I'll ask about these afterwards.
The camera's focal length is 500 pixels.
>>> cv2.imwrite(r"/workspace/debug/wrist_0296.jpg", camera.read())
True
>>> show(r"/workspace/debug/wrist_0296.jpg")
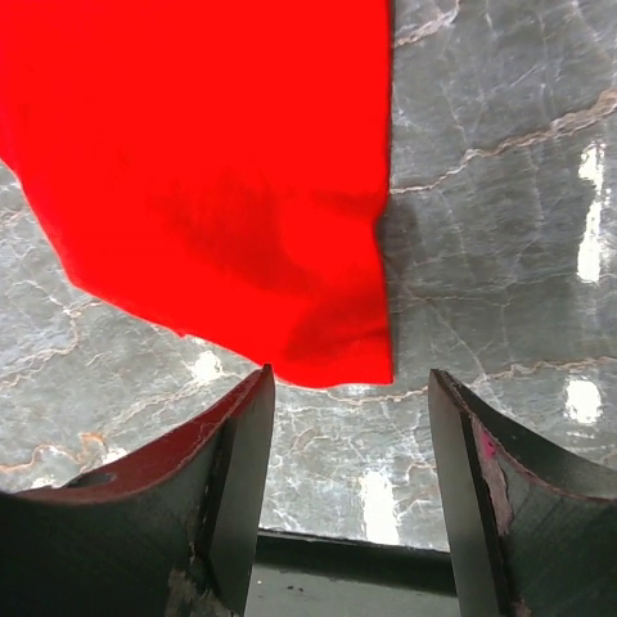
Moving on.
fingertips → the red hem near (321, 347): 2.7 cm
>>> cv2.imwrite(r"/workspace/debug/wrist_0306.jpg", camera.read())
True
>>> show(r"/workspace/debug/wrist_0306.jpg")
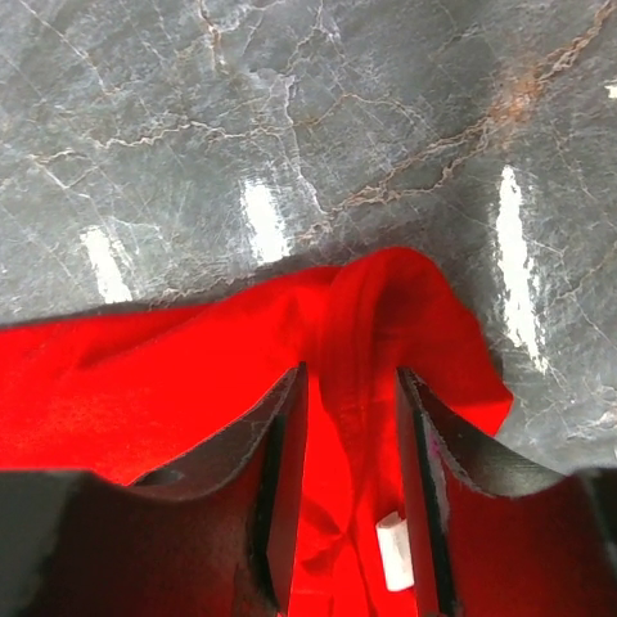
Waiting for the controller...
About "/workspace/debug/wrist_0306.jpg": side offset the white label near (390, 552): 1.4 cm to the right
